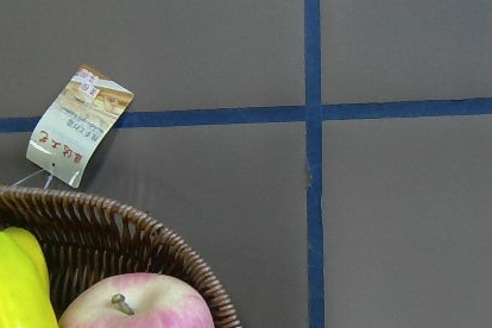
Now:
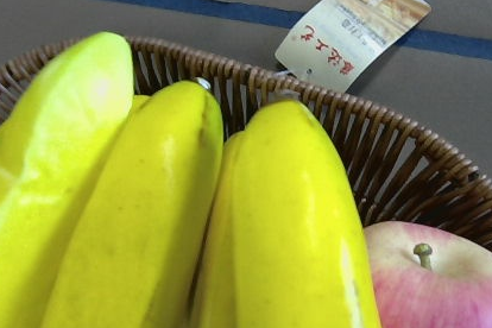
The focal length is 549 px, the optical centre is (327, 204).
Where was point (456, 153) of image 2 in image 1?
[145, 217]
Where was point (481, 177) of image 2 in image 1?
[164, 230]
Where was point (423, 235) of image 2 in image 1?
[126, 284]
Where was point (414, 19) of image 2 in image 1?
[121, 107]
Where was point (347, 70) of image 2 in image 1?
[78, 159]
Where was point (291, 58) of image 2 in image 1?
[38, 157]
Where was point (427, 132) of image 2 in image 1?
[122, 207]
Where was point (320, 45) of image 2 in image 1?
[54, 144]
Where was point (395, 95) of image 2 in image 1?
[119, 168]
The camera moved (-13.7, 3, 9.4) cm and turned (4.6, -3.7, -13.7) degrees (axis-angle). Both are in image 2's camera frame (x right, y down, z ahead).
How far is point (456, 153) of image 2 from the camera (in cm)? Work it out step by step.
Same point in image 1: (145, 217)
Lens distortion: small
Without the rotation = (145, 217) rotated by (-4.6, 3.7, 13.7) degrees = (180, 222)
Parallax in x = 180 − 456 = -276 px
Pixels from centre = 180 − 327 = -147 px
Depth = (focal length × move right − pixels from centre × move ahead) / parallax = (549 × (-13.7) − (-147) × 9.4) / (-276) = (-7521.3 − (-1381.8)) / (-276) = -6139.5 / (-276) = 22.2 cm
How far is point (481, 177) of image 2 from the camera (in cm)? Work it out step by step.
Same point in image 1: (164, 230)
Lens distortion: small
Without the rotation = (164, 230) rotated by (-4.6, 3.7, 13.7) degrees = (194, 238)
Parallax in x = 194 − 481 = -287 px
Pixels from centre = 194 − 327 = -133 px
Depth = (focal length × move right − pixels from centre × move ahead) / parallax = (549 × (-13.7) − (-133) × 9.4) / (-287) = (-7521.3 − (-1250.2)) / (-287) = -6271.1 / (-287) = 21.9 cm
